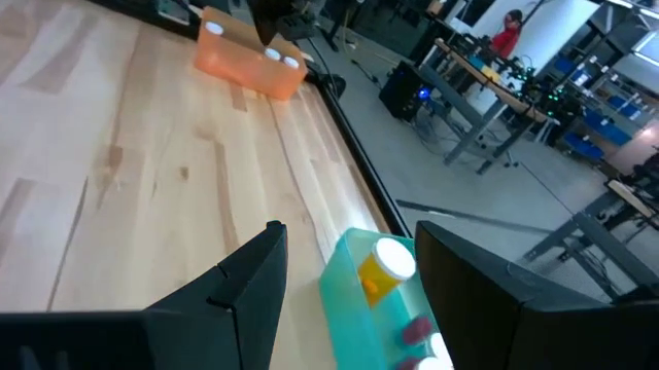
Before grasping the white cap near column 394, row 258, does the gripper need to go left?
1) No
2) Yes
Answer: 1) No
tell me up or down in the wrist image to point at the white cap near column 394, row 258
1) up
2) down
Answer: 2) down
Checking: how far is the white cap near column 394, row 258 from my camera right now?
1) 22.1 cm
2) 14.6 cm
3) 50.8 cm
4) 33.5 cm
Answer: 4) 33.5 cm
